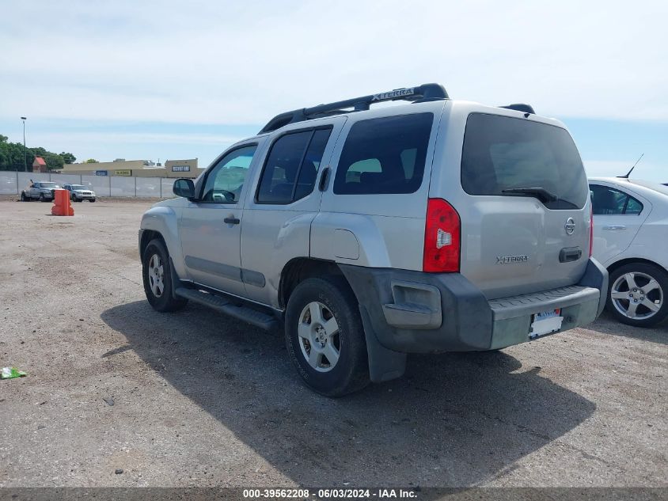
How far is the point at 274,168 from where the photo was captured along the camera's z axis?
467cm

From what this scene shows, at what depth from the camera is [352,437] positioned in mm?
3371

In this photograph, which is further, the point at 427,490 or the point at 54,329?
the point at 54,329

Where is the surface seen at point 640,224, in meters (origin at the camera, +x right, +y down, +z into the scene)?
(3.42, -0.29, 5.99)

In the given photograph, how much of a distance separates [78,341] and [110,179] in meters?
46.5

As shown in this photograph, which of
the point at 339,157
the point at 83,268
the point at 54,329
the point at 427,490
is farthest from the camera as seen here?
the point at 83,268

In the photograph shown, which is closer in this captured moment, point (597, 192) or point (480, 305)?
point (480, 305)

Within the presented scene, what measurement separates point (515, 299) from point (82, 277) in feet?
23.4

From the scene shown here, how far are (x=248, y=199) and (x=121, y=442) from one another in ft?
7.44

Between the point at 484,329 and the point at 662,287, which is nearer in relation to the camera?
the point at 484,329

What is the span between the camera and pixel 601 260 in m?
6.14

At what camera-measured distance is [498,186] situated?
348cm

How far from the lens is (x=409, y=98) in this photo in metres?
4.21

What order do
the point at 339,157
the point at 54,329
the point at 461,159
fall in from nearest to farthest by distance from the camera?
the point at 461,159
the point at 339,157
the point at 54,329

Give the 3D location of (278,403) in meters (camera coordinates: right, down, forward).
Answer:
(-0.40, 1.09, 3.84)

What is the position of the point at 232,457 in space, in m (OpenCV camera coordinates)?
(-0.59, 1.20, 3.10)

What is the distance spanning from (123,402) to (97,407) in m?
0.17

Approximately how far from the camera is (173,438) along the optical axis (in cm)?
331

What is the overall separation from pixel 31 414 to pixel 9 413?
154 mm

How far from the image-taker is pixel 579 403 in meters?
3.98

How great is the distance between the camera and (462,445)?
3.30m

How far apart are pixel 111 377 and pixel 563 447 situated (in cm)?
333

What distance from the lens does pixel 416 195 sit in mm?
3313
